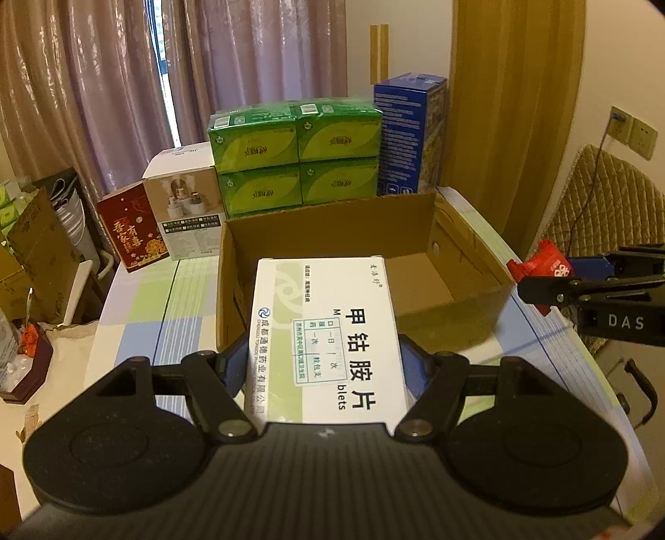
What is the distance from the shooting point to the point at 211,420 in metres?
0.061

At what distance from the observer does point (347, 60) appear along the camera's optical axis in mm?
888

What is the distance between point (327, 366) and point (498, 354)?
0.350 metres

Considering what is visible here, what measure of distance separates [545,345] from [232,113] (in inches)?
22.52

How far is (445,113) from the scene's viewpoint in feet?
1.766

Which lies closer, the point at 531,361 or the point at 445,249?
the point at 531,361

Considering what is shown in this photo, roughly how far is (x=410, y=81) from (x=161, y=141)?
35.55 inches

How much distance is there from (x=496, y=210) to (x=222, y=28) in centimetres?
100.3

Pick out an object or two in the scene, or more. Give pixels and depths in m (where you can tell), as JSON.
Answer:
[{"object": "dark red card", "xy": [131, 229], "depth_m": 0.451}, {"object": "checked tabletop", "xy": [137, 332], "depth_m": 0.405}, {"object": "white medicine box", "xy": [328, 332]}, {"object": "white carton", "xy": [187, 208], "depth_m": 0.454}]

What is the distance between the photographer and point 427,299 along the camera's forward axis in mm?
444

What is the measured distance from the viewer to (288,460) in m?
0.050

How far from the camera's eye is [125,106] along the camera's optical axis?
0.799m

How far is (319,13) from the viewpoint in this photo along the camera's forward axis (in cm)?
78.8

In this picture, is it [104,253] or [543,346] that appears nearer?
[543,346]

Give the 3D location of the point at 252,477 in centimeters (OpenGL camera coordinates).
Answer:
(-1.3, -3.9, -4.5)

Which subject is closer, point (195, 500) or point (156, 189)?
point (195, 500)

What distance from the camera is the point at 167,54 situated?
71.0 centimetres

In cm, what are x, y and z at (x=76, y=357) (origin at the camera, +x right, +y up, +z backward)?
(-70.0, -26.6, -62.9)
